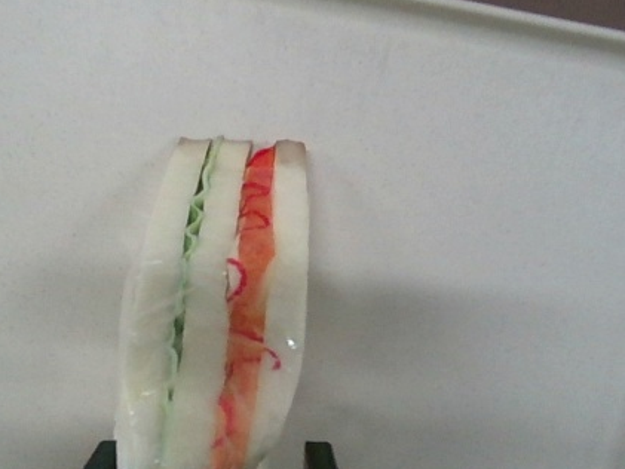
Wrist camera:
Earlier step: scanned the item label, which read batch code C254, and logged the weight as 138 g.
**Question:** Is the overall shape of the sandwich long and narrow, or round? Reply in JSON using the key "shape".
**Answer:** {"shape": "long and narrow"}

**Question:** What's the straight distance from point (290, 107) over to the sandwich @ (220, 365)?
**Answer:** ~11.5 cm.

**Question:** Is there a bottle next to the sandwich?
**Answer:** No, there is no bottle next to the sandwich.

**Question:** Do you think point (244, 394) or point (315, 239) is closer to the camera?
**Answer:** Point (244, 394).

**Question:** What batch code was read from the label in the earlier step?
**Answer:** The batch code read from the label was C254.

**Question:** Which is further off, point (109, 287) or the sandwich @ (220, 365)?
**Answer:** Point (109, 287).

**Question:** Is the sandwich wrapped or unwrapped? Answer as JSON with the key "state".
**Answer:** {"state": "wrapped"}

